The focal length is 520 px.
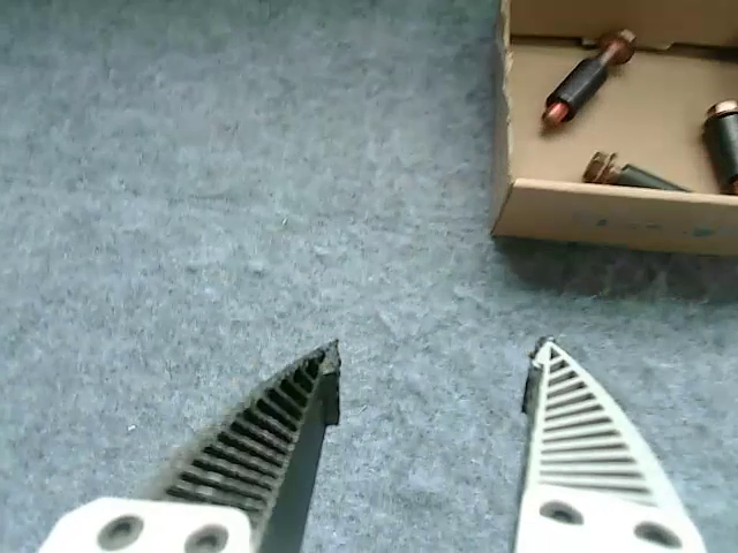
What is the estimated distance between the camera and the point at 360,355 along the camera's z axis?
0.801 feet

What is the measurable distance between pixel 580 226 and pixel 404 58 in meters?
0.149

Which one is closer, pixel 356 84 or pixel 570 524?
pixel 570 524

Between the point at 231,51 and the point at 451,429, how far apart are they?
25.5cm

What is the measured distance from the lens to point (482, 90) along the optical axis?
0.983 ft

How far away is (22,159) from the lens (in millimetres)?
296

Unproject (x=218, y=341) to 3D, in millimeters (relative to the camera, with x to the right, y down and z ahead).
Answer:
(-72, 31, 250)

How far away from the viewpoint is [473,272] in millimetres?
257

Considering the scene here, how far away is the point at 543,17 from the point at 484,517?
0.265 meters

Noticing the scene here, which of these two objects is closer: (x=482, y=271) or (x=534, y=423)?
(x=534, y=423)

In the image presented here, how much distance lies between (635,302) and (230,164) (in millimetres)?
220

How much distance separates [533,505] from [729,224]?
20.5cm

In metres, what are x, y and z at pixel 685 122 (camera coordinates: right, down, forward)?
(0.172, -0.084, 0.283)

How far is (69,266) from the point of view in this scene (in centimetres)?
26.9

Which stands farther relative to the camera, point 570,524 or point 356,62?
point 356,62

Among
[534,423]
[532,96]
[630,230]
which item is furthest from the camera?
[532,96]

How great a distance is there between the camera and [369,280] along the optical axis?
258 millimetres

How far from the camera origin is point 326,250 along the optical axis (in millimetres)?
265

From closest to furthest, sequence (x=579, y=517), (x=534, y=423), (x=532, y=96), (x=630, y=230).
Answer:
(x=579, y=517), (x=534, y=423), (x=630, y=230), (x=532, y=96)

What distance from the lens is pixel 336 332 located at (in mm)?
249

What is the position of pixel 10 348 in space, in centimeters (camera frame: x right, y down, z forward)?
(-17.4, 3.5, 25.3)

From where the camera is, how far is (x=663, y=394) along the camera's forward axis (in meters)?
0.231
